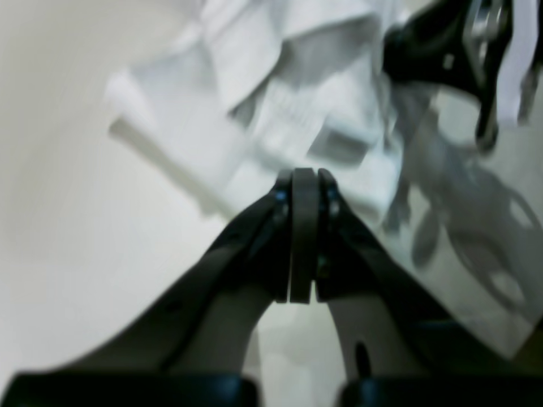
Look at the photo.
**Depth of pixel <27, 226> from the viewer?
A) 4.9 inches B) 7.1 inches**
B

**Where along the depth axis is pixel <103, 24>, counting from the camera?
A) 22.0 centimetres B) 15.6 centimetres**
A

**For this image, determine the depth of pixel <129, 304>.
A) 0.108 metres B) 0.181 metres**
B

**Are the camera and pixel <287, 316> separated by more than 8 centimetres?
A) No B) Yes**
B

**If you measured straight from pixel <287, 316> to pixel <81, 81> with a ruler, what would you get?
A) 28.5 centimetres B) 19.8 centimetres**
B

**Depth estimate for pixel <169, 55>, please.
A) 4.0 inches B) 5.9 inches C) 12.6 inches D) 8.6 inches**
D

